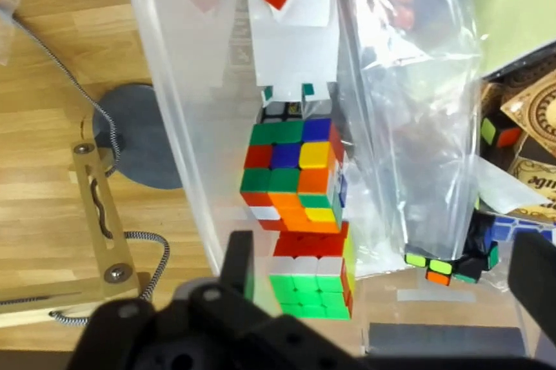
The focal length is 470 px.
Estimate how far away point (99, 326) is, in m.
0.102
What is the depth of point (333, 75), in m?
0.312
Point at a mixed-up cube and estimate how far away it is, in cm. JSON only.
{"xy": [294, 187], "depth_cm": 28.3}
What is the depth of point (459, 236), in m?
0.318
